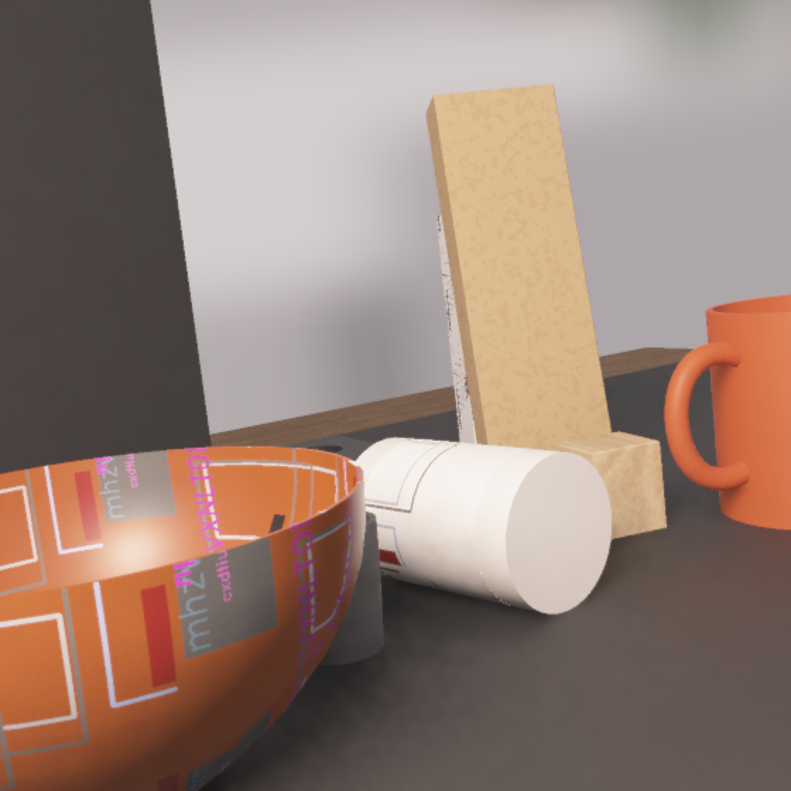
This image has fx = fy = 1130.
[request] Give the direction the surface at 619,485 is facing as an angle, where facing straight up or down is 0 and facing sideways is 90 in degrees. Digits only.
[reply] 90
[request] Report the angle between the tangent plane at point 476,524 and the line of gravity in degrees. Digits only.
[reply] 17
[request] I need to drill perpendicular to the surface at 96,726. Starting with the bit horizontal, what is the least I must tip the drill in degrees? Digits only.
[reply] 26
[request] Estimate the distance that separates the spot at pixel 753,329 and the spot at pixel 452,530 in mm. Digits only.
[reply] 163
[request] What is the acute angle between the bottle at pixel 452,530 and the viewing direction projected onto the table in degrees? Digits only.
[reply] 41
